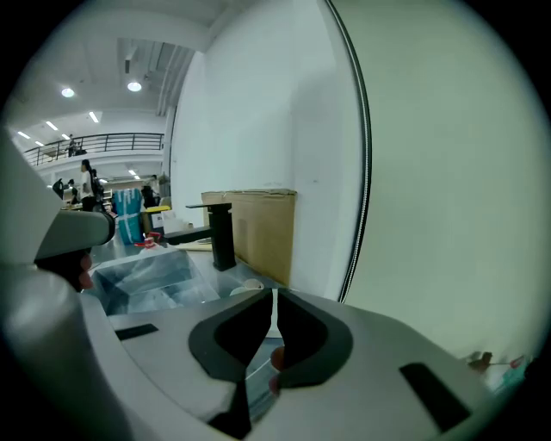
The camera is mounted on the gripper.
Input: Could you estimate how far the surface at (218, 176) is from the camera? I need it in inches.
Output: 21.0 in
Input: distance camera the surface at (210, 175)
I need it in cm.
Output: 59.5 cm
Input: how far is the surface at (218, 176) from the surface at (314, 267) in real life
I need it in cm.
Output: 53.0 cm
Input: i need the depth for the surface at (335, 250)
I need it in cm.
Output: 21.9 cm
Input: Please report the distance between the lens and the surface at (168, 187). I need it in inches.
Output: 133.2 in
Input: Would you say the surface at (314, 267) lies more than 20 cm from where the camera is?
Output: yes
